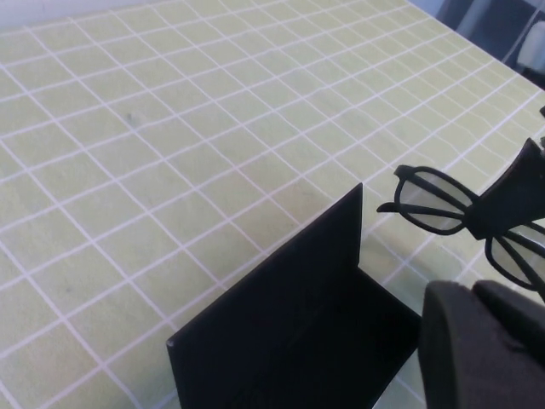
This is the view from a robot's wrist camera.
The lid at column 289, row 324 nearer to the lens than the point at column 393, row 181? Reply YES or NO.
YES
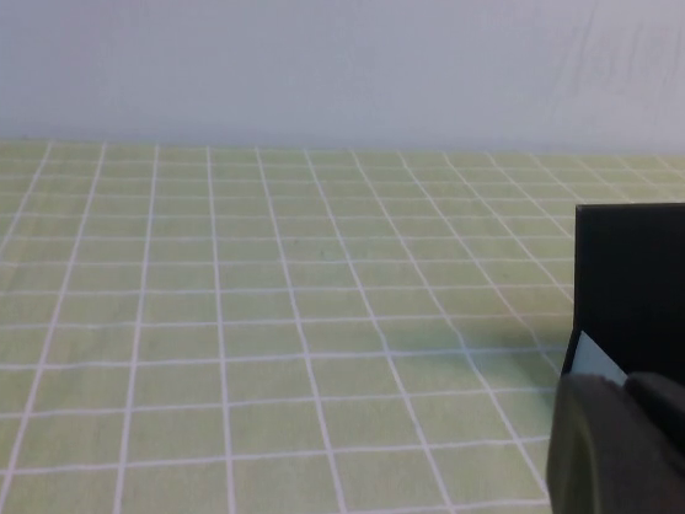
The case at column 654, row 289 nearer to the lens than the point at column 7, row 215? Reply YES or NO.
YES
